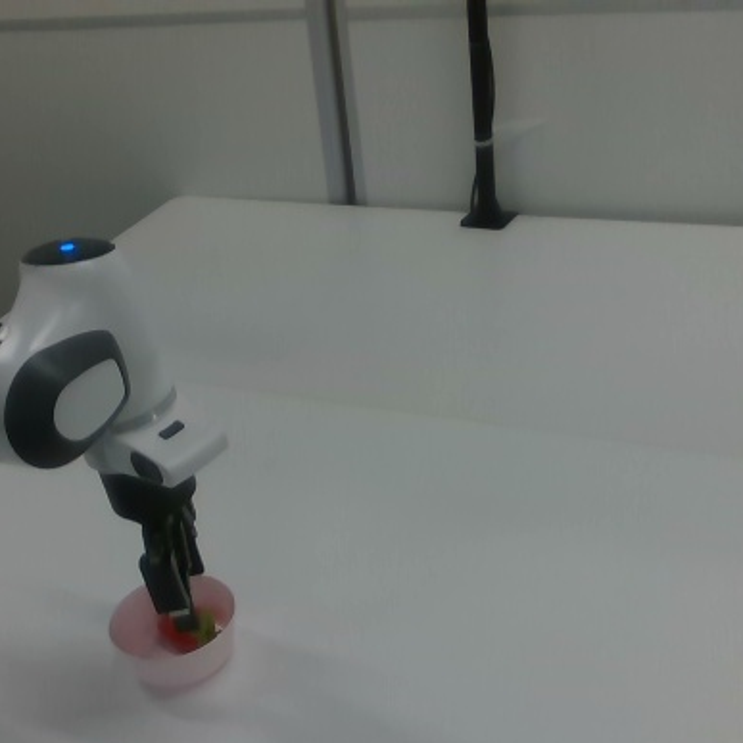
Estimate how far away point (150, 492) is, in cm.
94.5
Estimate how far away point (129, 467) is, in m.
0.911
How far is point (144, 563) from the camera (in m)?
0.948
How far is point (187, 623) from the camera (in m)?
1.011
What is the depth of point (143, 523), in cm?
96.1
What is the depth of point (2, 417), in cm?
79.4
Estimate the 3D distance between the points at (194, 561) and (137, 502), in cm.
14.7
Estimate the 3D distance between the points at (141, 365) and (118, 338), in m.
0.034
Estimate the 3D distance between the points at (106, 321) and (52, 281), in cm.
4.9
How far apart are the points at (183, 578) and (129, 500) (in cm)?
8.9
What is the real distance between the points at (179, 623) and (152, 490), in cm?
13.3
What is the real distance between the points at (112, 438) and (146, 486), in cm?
6.0
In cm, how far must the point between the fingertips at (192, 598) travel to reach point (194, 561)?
3.8
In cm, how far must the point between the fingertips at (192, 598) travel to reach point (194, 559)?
3.9
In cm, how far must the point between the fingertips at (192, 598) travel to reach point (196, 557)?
4.0
